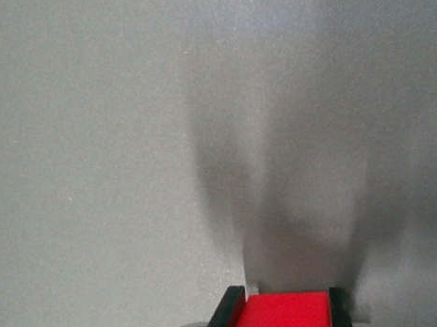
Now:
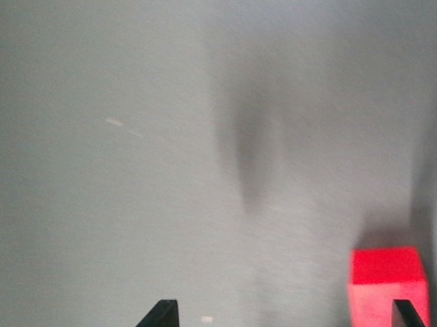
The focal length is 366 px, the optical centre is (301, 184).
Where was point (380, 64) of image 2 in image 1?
[277, 49]
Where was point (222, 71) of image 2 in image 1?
[86, 57]
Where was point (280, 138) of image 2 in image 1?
[161, 140]
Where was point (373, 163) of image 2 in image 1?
[275, 172]
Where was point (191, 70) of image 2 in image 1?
[47, 54]
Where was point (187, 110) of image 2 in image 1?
[45, 104]
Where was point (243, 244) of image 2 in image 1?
[123, 271]
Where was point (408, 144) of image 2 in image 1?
[315, 148]
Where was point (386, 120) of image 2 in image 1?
[288, 119]
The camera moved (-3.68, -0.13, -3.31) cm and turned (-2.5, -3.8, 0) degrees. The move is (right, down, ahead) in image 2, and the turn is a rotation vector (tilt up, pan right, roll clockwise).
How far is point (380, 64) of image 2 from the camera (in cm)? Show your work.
In image 1: (277, 49)
Lens distortion: small
With the camera's turn undone = (277, 49) rotated by (2.5, 3.8, 0) degrees = (301, 31)
Shift in x = 301 − 380 = -79 px
Pixels from centre = 301 − 301 = 0 px
Depth = (focal length × move right − pixels from centre × move ahead) / shift = (366 × (-3.68) − 0 × (-3.31)) / (-79) = (-1346.88 − 0) / (-79) = -1346.88 / (-79) = 17.0 cm
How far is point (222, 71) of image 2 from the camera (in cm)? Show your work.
In image 1: (86, 57)
Lens distortion: small
With the camera's turn undone = (86, 57) rotated by (2.5, 3.8, 0) degrees = (114, 44)
Shift in x = 114 − 222 = -108 px
Pixels from centre = 114 − 301 = -187 px
Depth = (focal length × move right − pixels from centre × move ahead) / shift = (366 × (-3.68) − (-187) × (-3.31)) / (-108) = (-1346.88 − 618.97) / (-108) = -1965.85 / (-108) = 18.2 cm
